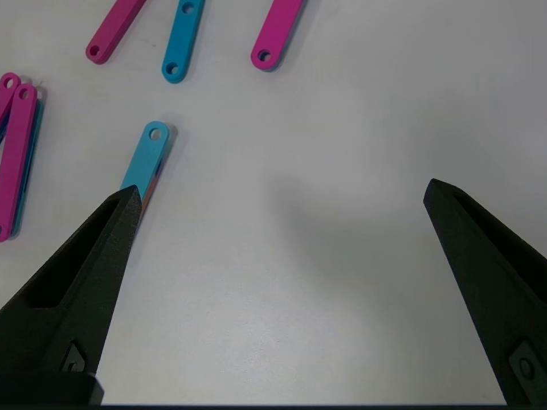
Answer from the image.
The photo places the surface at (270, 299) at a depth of 244 millimetres.
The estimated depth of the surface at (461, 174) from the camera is 239 millimetres.
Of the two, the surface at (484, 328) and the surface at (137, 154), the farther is the surface at (137, 154).
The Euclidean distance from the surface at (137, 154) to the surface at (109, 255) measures 185 millimetres.
